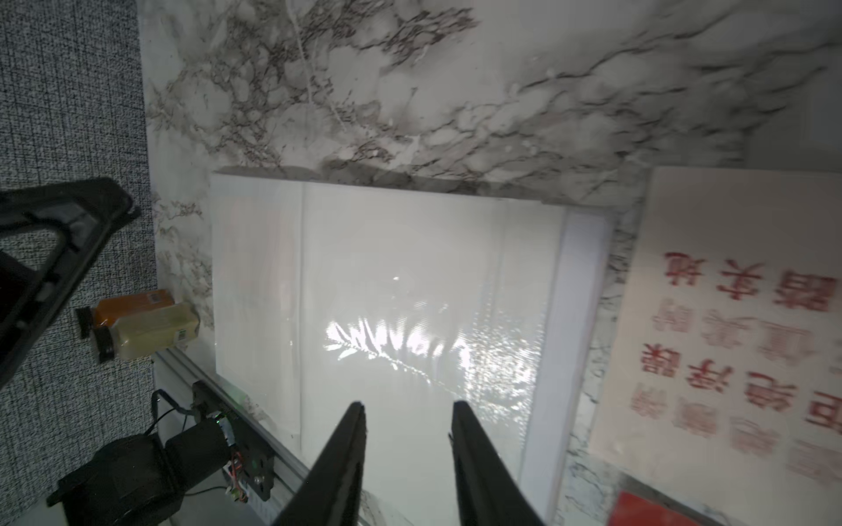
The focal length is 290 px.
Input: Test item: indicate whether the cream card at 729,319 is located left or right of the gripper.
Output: Right.
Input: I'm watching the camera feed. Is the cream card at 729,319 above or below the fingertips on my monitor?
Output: Above.
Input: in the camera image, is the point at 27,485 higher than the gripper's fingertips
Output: No.
